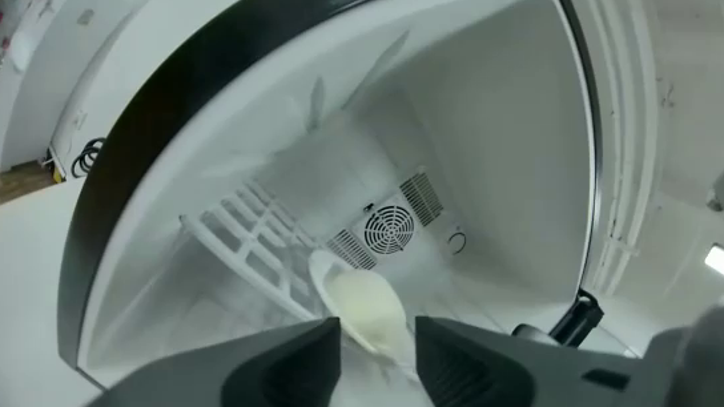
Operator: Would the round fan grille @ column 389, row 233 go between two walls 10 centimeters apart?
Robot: Yep
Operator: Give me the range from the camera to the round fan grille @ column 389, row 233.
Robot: 11.8 inches
